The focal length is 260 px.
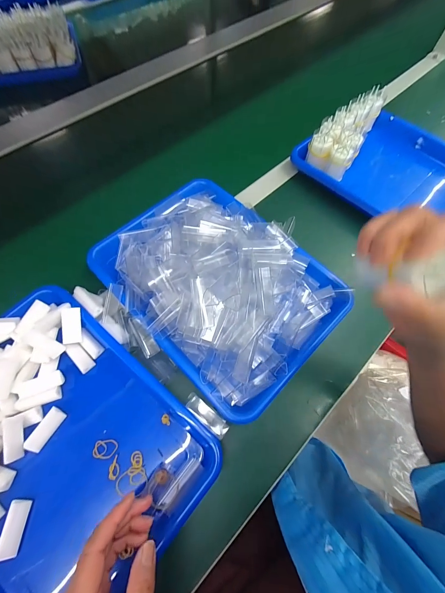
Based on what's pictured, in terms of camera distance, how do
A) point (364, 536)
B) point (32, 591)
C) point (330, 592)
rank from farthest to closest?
point (32, 591) → point (364, 536) → point (330, 592)

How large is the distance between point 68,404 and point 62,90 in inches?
29.91

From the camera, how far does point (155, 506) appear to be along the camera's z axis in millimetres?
274

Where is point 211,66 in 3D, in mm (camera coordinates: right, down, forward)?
(-49, -1022, 1155)

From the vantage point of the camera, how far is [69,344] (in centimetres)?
33.3

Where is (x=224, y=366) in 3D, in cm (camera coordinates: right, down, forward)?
(0.2, 9.0, 33.2)

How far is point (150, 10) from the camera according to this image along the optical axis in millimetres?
945

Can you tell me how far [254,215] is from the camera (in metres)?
0.423

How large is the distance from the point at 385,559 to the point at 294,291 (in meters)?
0.268

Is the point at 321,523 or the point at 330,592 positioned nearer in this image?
the point at 330,592

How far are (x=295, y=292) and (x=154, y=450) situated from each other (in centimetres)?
26.9

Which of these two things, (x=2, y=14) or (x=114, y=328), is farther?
(x=2, y=14)

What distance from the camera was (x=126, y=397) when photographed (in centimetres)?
32.9

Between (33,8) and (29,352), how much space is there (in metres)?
0.882

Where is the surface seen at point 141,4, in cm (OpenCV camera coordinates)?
(-28.4, -103.1, 91.4)

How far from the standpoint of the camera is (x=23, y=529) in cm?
26.8

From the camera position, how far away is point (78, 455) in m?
0.306

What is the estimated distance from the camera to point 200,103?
1167mm

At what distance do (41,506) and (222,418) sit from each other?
0.215m

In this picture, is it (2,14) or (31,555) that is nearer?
(31,555)

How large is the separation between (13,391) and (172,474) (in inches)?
8.20

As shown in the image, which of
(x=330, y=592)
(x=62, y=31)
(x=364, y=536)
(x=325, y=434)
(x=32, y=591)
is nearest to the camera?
(x=330, y=592)

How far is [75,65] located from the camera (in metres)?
0.621
